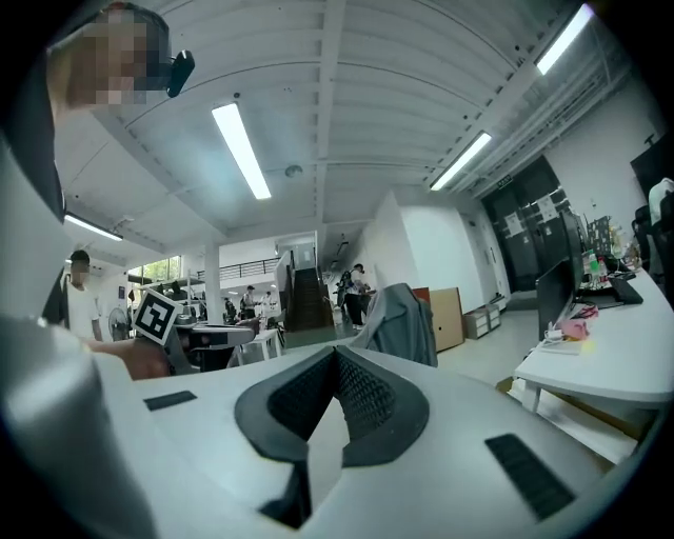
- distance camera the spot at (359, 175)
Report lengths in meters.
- approx. 2.31 m
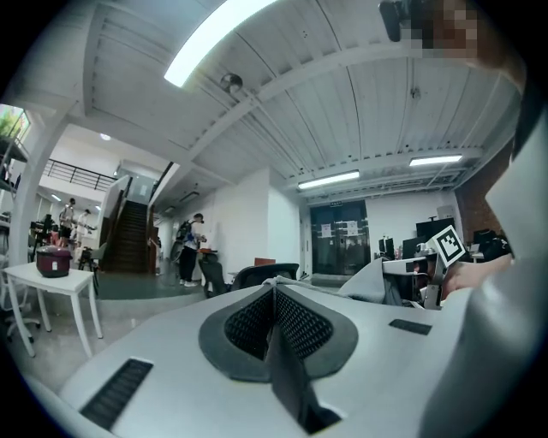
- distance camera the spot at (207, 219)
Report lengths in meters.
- approx. 3.57 m
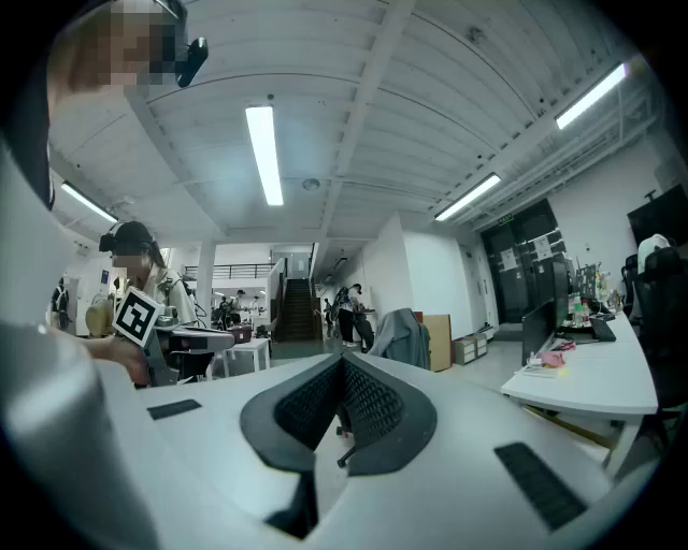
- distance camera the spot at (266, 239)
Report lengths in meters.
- approx. 3.18 m
